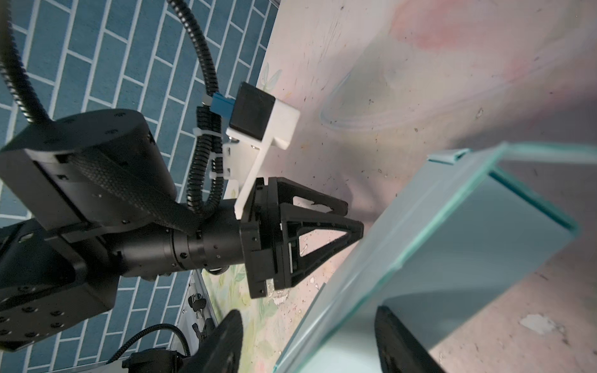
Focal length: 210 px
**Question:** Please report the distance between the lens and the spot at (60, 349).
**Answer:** ~52.0cm

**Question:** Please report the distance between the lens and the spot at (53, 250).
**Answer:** ~14.4cm

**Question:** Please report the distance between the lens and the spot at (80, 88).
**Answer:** ~44.8cm

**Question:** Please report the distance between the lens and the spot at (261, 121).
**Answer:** ~15.9cm

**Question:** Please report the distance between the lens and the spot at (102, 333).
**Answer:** ~55.6cm

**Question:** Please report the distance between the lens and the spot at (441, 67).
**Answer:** ~20.0cm

